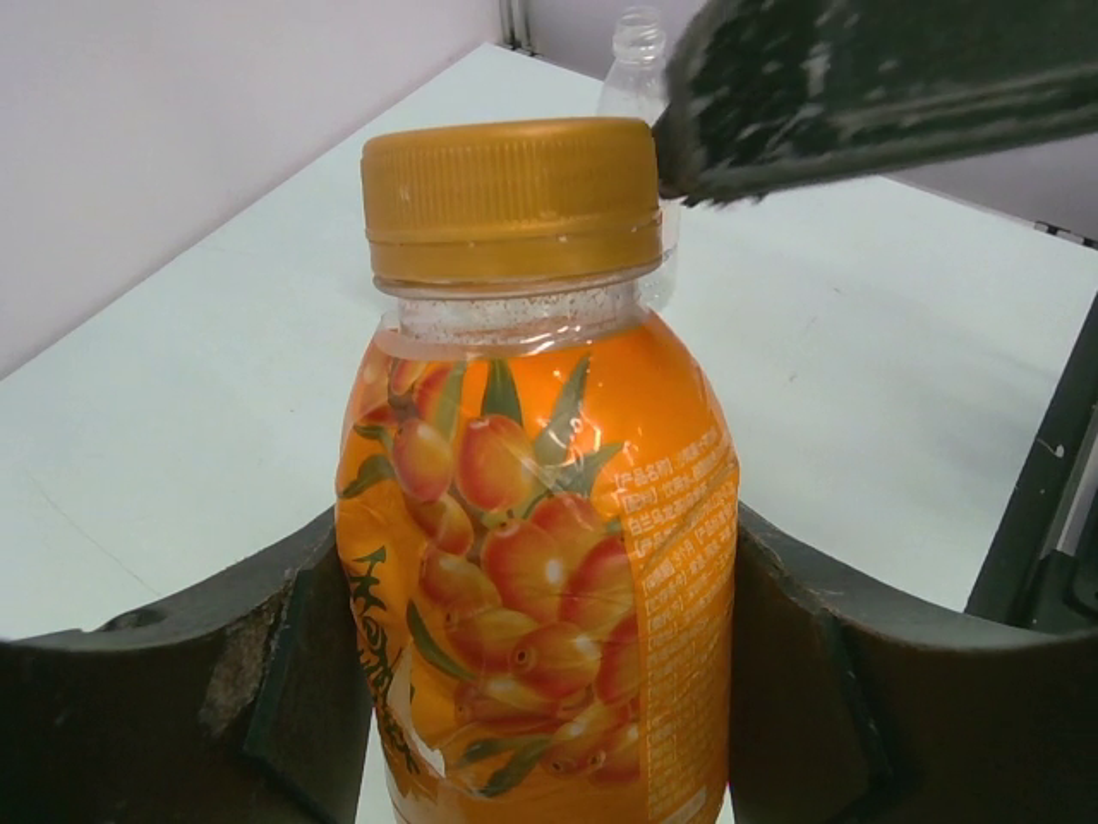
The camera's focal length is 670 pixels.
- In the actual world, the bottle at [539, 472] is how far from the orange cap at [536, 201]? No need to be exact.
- About 0.03 m apart.
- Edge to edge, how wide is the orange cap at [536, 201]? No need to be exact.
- Approximately 0.02 m.
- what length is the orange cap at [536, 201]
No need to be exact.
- Somewhere around 0.04 m.
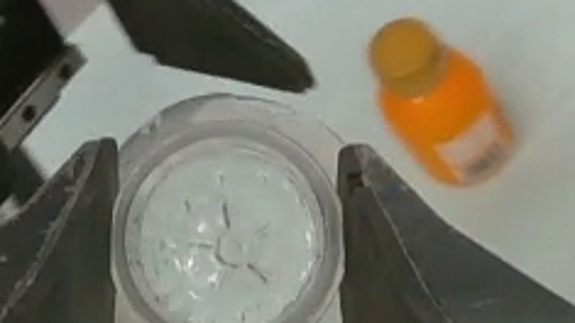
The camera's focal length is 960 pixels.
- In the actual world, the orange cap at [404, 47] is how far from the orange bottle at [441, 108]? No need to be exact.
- About 0.04 m apart.
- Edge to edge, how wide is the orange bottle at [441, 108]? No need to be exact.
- Approximately 0.06 m.
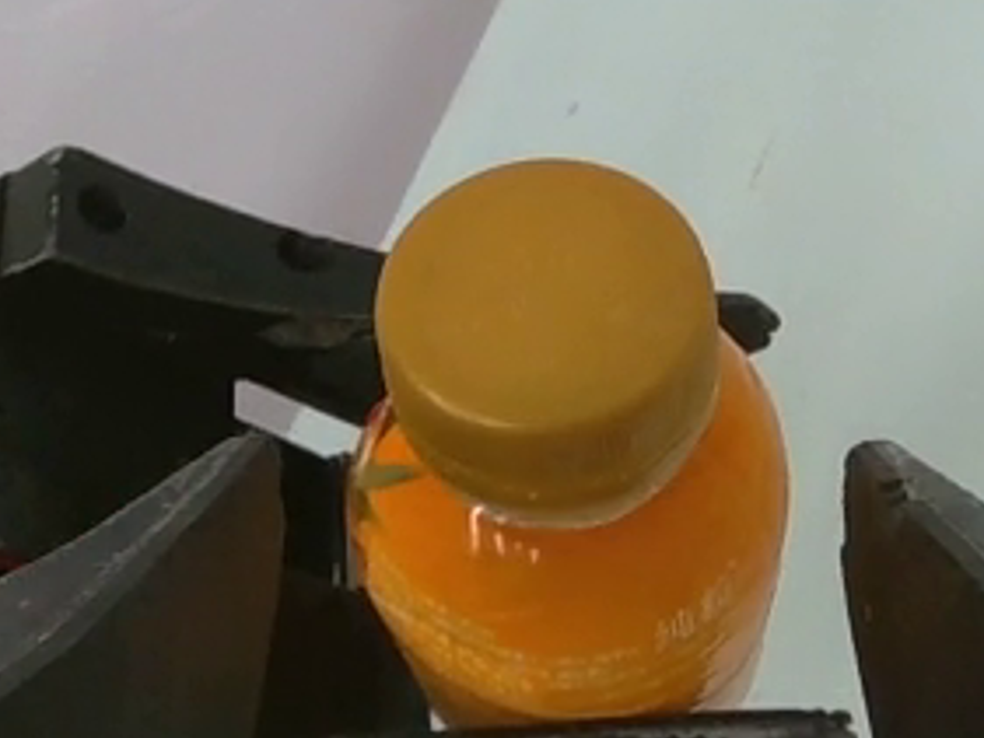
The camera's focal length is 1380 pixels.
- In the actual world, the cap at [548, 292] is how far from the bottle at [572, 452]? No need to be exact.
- About 0.02 m apart.
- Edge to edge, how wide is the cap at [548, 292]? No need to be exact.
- Approximately 0.04 m.
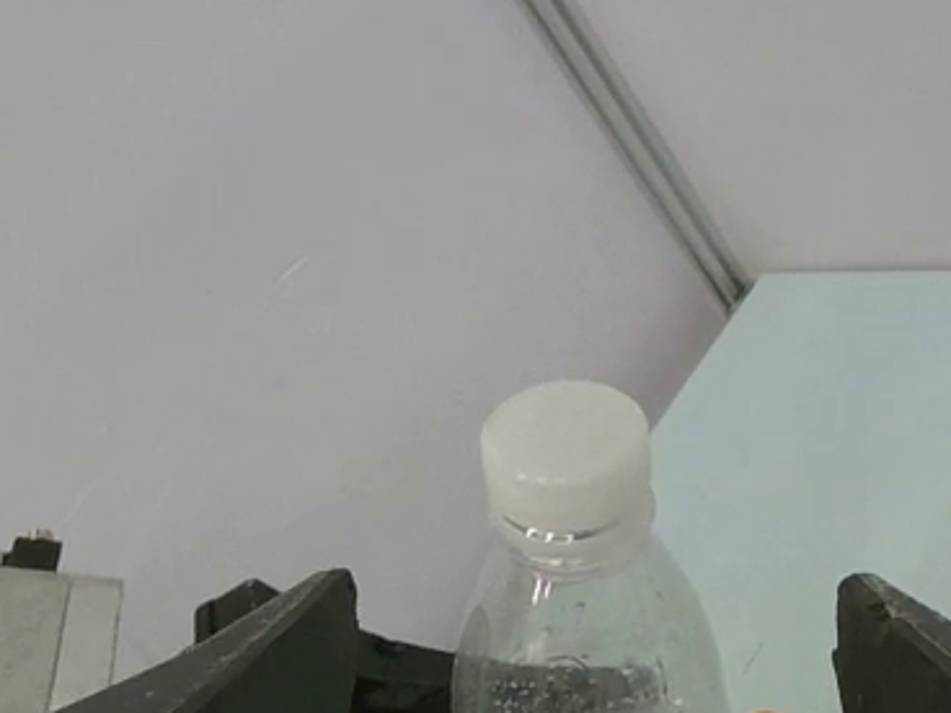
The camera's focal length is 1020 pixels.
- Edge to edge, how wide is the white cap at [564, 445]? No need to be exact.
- Approximately 0.03 m.
